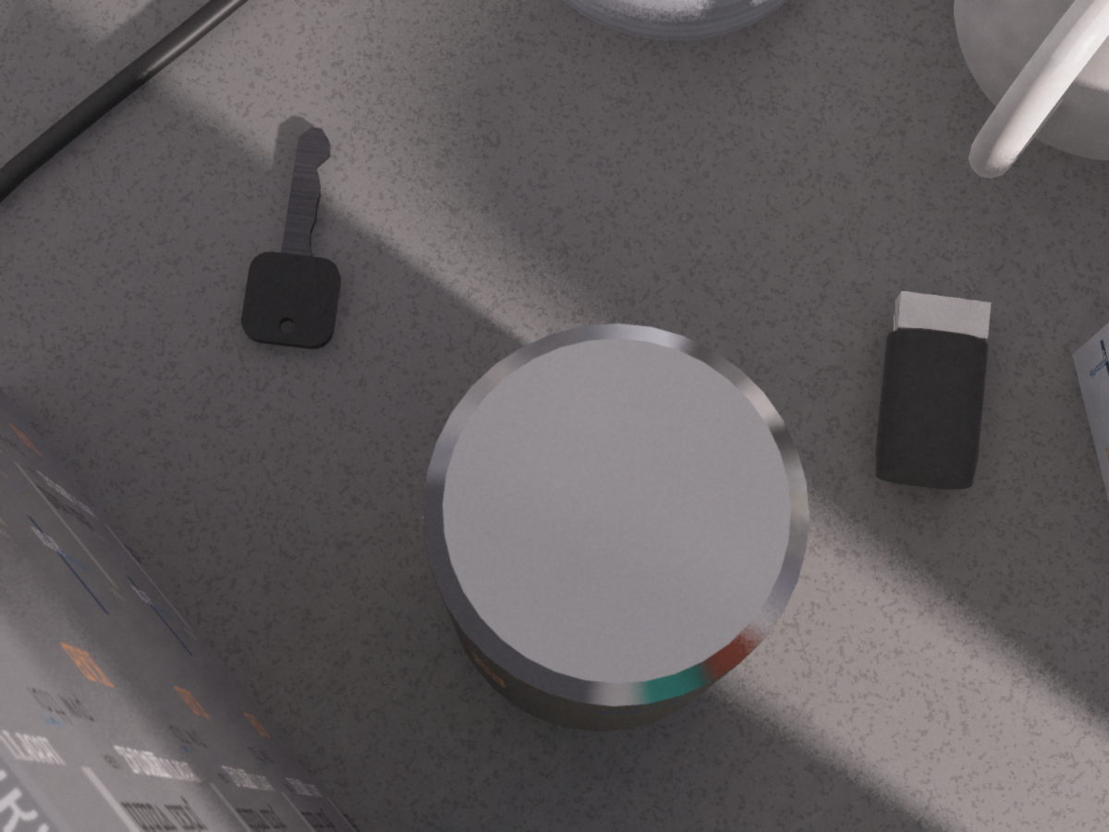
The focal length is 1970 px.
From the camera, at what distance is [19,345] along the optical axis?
0.492 meters

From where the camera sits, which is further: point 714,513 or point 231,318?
point 231,318

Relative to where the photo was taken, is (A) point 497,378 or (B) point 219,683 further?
(B) point 219,683

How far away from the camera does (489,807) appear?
1.543ft

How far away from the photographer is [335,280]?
492 mm

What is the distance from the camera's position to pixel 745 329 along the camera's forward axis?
495 millimetres

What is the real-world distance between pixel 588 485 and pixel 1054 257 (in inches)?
7.13

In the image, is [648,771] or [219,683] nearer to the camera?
[219,683]

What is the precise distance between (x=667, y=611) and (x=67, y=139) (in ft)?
0.724

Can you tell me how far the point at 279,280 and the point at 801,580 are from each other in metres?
0.149

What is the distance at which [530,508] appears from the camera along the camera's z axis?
1.225 ft

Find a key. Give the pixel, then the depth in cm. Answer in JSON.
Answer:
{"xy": [295, 268], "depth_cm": 49.3}

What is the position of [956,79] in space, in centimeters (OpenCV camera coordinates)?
(10.4, -8.7, 50.8)

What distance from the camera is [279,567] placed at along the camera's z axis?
18.95 inches

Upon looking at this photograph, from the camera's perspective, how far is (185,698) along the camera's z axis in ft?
1.128

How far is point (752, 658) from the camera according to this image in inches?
18.81

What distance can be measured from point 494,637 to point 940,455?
0.484 feet

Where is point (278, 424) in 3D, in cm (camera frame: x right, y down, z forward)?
(-6.8, 0.2, 48.9)
